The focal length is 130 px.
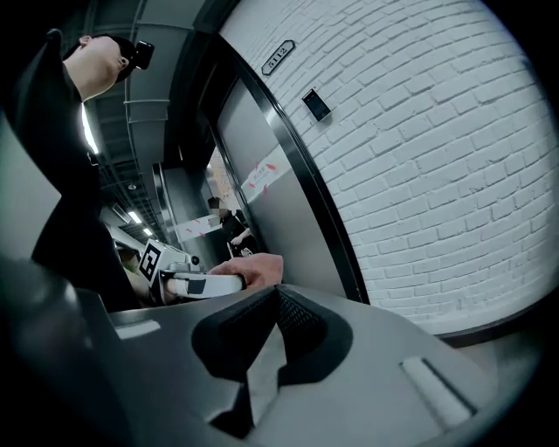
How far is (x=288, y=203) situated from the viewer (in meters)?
0.96

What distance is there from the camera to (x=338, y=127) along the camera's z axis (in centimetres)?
44.2

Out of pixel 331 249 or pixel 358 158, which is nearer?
pixel 358 158

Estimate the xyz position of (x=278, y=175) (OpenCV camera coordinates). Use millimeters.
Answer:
(-9, -346, 961)

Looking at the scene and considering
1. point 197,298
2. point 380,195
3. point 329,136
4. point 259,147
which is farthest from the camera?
point 259,147

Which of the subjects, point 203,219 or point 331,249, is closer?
point 331,249

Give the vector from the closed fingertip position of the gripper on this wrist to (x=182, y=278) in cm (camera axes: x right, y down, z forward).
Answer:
(-13.1, 2.7, 4.8)

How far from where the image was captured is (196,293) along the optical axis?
14.8cm

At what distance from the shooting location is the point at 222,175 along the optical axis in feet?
7.26

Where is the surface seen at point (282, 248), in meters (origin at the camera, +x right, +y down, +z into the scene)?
(0.029, 0.237, 1.159)

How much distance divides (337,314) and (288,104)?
80.6 cm

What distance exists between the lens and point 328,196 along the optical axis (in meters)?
0.55

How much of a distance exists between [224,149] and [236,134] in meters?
0.28

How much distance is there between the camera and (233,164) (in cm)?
133.1

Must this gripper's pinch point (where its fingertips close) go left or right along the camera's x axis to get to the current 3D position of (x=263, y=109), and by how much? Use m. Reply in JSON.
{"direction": "left", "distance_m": 0.081}

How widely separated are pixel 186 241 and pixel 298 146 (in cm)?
180.4

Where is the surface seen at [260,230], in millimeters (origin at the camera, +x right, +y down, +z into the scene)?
(-188, 92, 1322)

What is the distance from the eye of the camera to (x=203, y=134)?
1.86 meters

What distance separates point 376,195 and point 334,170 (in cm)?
20.2

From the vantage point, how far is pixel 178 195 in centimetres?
169.4

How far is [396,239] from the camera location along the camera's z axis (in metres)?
0.42

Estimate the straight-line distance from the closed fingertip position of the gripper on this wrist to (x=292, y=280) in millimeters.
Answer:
1209

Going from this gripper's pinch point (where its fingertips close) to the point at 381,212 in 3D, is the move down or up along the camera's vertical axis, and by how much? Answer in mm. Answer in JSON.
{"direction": "up", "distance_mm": 89}

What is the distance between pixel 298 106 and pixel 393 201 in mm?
596

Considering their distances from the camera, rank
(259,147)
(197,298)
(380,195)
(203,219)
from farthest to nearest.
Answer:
(203,219) > (259,147) > (380,195) > (197,298)

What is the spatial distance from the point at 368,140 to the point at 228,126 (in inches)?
56.56

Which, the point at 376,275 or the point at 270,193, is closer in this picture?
the point at 376,275
